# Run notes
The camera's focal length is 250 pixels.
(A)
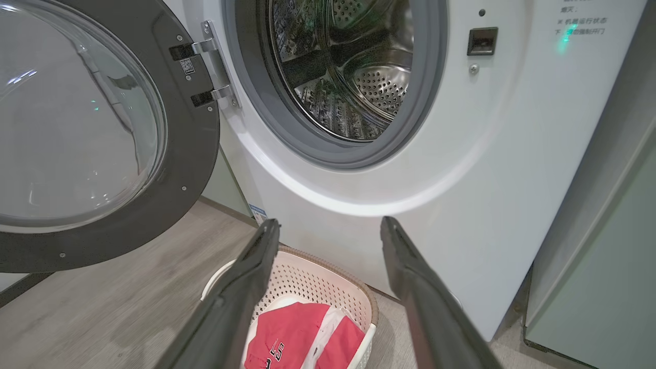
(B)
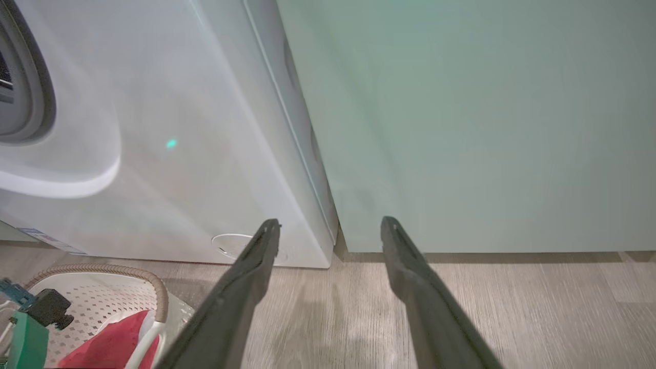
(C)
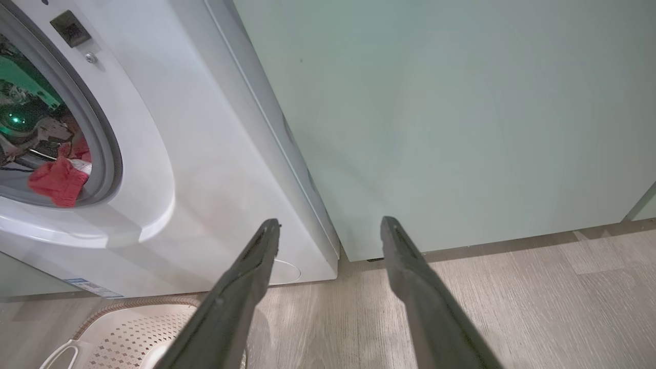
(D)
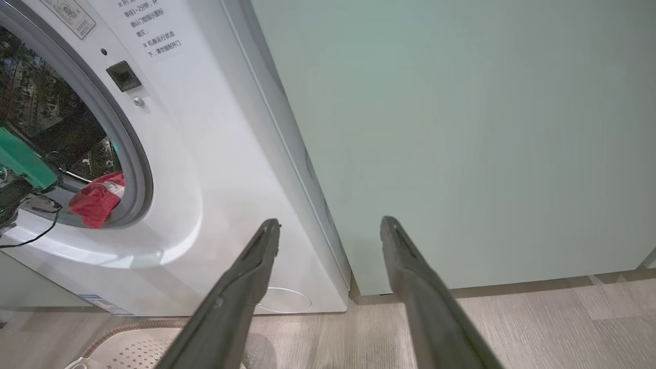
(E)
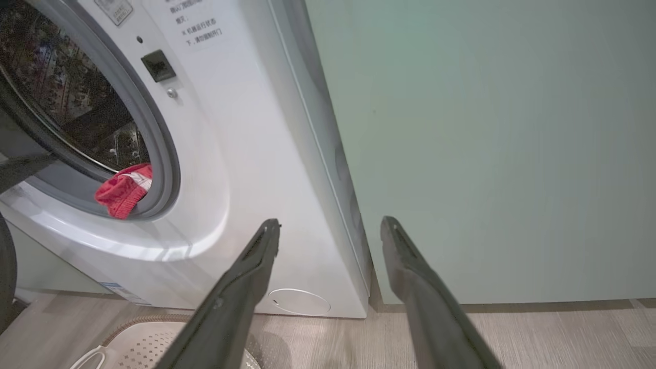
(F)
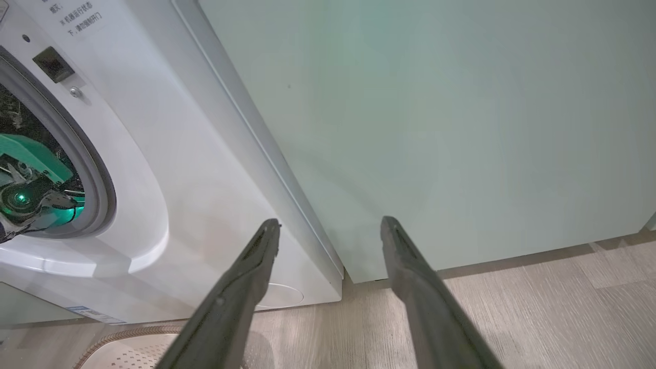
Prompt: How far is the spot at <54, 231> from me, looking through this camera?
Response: roughly 338 millimetres

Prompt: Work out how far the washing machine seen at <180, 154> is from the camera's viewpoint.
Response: roughly 218 millimetres

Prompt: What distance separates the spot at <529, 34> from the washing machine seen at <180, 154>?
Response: roughly 281 millimetres

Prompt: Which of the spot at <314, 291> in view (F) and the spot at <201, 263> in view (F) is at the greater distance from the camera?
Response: the spot at <314, 291> in view (F)

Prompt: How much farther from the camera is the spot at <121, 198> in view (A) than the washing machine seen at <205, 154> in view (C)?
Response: 163 millimetres

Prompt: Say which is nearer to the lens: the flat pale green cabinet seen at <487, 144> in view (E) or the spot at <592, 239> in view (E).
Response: the flat pale green cabinet seen at <487, 144> in view (E)

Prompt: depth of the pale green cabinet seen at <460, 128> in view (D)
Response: roughly 215 millimetres

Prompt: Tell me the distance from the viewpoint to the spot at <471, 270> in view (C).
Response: roughly 450 millimetres

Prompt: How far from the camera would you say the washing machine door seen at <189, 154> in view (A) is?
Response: roughly 448 millimetres

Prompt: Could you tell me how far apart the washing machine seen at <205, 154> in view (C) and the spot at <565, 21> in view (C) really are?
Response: roughly 319 millimetres

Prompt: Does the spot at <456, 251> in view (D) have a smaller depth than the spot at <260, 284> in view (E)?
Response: no

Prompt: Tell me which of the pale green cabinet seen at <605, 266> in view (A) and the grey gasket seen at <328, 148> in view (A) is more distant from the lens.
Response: the grey gasket

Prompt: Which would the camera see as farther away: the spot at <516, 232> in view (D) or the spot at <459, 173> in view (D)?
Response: the spot at <516, 232> in view (D)

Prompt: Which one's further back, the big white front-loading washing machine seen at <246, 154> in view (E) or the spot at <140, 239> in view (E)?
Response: the spot at <140, 239> in view (E)

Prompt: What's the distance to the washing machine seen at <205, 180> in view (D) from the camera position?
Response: roughly 265 millimetres

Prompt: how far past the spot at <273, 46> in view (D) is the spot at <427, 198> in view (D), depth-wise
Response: roughly 91 millimetres

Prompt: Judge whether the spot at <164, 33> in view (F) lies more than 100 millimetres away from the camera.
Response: yes

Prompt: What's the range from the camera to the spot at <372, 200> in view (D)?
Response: roughly 277 millimetres

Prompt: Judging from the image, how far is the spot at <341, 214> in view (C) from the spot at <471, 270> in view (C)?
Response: roughly 294 millimetres

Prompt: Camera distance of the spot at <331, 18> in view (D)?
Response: roughly 167 millimetres

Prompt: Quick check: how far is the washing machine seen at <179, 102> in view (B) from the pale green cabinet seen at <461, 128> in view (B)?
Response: roughly 190 millimetres

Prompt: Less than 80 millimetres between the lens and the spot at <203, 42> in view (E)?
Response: no

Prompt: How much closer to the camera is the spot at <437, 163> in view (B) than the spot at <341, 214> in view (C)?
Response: 135 millimetres

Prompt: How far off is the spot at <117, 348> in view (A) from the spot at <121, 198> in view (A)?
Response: roughly 403 millimetres

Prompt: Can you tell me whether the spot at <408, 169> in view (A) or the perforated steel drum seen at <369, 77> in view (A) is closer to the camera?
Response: the spot at <408, 169> in view (A)

